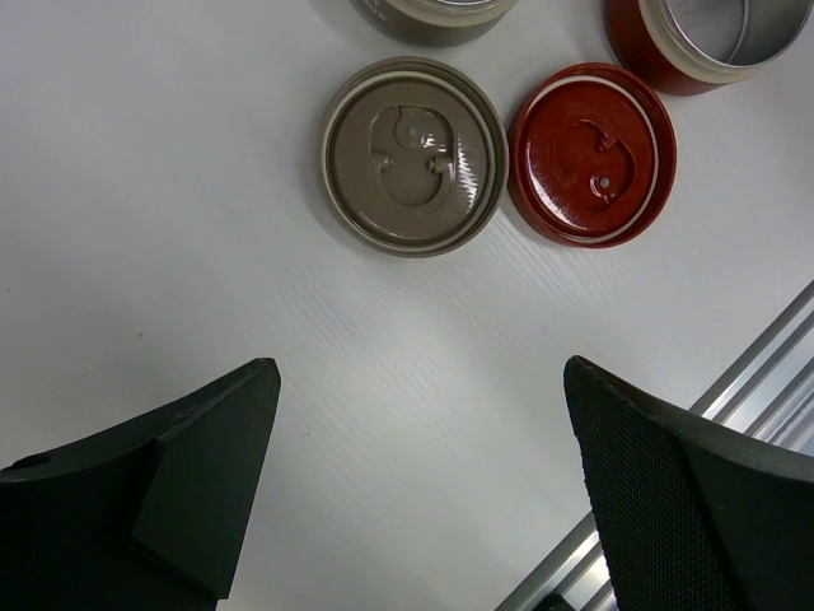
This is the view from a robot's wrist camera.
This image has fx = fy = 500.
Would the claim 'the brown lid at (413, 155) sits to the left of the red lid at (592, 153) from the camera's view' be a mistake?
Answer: no
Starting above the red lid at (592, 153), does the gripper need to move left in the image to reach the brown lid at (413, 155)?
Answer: yes
